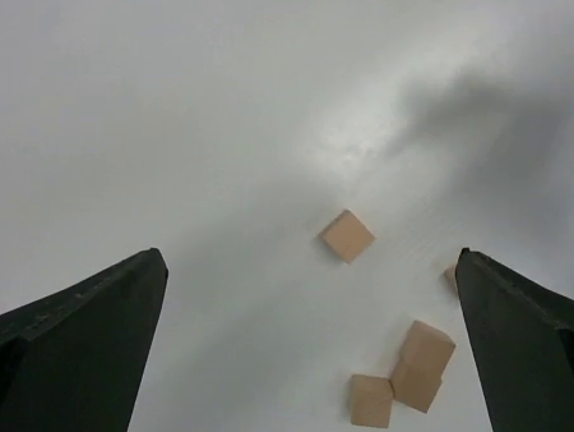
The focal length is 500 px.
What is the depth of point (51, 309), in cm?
9.6
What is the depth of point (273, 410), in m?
0.415
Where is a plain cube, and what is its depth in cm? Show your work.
Location: (371, 393)
Edge pixels: (370, 425), (372, 376)
Span in pixels = sqrt((372 - 370)^2 + (425 - 376)^2) = 49 px
True span ≈ 3.7 cm
Distance from the camera = focal length * true span / span in pixels = 500 * 3.7 / 49 = 37.8 cm
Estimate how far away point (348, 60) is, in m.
0.404
